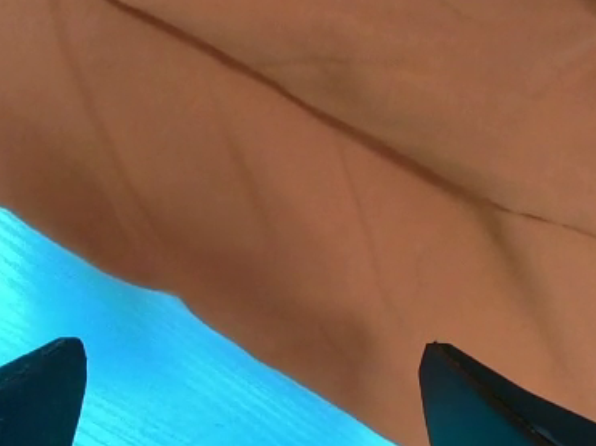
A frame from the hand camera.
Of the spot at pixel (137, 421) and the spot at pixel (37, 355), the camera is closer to the spot at pixel (37, 355).
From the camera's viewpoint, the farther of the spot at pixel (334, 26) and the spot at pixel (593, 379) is the spot at pixel (593, 379).
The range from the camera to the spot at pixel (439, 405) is 0.131 metres.
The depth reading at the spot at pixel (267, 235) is 0.170 metres.
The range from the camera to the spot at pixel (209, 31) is 0.149 metres.
